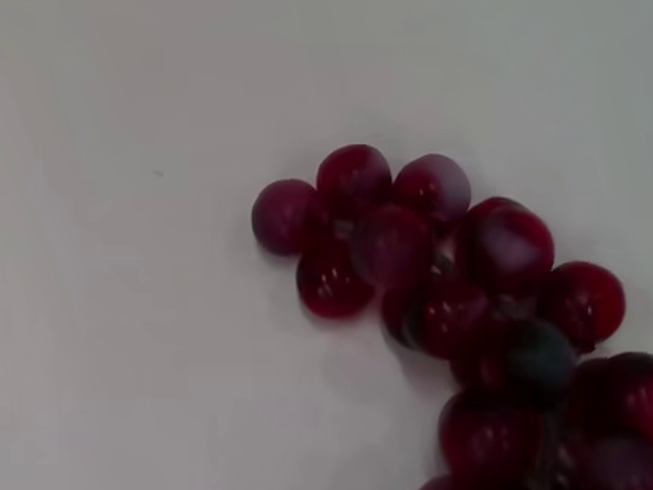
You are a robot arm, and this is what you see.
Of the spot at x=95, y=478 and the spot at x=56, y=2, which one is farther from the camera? the spot at x=56, y=2
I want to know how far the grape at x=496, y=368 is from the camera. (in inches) approx. 7.6 inches
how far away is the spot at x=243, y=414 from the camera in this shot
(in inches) approx. 8.5 inches
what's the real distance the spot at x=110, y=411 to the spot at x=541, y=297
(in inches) approx. 3.9 inches
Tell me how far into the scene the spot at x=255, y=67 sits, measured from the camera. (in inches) approx. 9.6 inches
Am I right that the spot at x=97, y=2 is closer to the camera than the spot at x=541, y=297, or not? no
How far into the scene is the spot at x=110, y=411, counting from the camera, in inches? approx. 8.5 inches
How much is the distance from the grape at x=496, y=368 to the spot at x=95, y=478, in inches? approx. 3.6 inches
